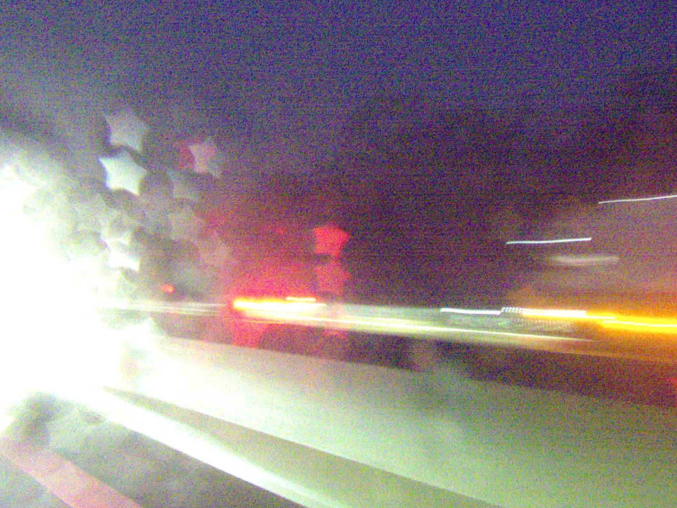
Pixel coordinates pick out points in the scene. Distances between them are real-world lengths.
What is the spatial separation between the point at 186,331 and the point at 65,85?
8.01m

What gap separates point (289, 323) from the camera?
54.4 feet

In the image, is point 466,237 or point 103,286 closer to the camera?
point 466,237

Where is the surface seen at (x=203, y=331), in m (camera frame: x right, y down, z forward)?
(-2.26, 1.26, 8.52)

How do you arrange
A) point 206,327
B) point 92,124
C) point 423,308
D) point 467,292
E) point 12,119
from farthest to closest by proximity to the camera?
point 467,292
point 423,308
point 206,327
point 92,124
point 12,119

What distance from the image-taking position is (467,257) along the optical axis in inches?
1905

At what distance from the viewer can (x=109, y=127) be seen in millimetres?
1703

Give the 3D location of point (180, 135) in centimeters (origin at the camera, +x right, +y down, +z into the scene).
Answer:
(-54, -39, 177)

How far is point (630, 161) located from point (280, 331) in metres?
26.5

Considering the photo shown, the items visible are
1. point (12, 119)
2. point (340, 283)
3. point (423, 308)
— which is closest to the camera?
point (12, 119)

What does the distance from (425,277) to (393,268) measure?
5608mm

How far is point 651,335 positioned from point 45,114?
14596 mm

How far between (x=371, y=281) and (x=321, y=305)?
92.4ft

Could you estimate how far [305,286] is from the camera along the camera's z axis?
50.2m

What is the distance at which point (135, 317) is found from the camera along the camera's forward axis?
10.3m

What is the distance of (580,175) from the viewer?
5958 centimetres

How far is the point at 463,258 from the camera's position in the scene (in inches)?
1905

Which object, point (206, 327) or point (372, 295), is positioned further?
point (372, 295)

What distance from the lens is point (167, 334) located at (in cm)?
923

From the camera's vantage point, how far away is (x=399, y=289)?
41831 mm

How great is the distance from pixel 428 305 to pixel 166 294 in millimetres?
39808

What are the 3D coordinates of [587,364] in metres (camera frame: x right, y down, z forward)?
(5.18, 2.24, 10.27)

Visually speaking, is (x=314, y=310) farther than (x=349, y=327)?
Yes
